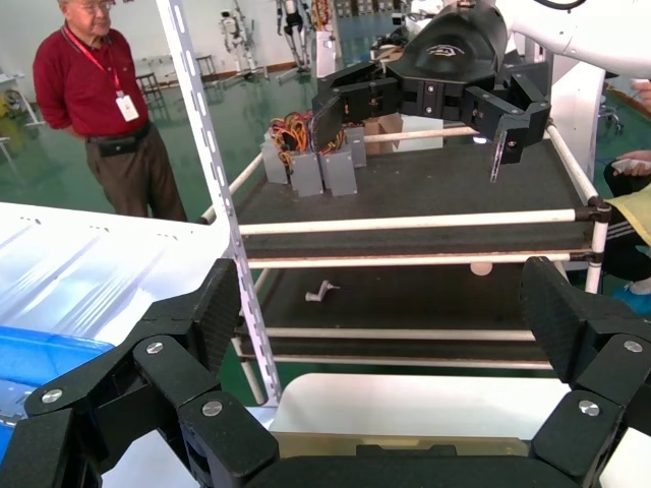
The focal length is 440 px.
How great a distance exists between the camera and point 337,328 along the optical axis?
151.8 cm

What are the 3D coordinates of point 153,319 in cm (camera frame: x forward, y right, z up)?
(12.3, -4.7, -2.1)

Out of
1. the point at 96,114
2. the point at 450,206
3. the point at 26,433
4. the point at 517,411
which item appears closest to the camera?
the point at 26,433

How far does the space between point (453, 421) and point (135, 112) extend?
2.327 m

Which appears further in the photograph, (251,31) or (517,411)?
(251,31)

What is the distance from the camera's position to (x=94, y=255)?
0.665m

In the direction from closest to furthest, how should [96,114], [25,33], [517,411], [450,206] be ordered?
1. [517,411]
2. [450,206]
3. [96,114]
4. [25,33]

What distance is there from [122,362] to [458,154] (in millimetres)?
1657

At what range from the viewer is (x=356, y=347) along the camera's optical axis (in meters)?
1.491

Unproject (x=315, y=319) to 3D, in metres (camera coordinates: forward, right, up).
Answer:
(1.599, -0.032, -0.273)

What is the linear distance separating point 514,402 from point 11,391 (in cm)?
69.5

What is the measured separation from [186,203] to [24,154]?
8.081ft

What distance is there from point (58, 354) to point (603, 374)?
1.506 ft

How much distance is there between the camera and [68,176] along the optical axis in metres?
4.179

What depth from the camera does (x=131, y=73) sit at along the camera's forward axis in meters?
2.429

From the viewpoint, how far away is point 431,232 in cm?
119.5

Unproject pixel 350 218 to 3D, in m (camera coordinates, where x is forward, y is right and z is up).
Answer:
(1.326, 0.077, 0.077)

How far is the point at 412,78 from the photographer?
0.293 m

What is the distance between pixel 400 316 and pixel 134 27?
498.8 cm

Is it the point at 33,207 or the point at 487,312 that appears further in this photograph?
the point at 487,312

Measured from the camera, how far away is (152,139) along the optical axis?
259.7 centimetres

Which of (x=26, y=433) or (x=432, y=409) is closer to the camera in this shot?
(x=26, y=433)

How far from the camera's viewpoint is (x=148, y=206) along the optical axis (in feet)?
9.114
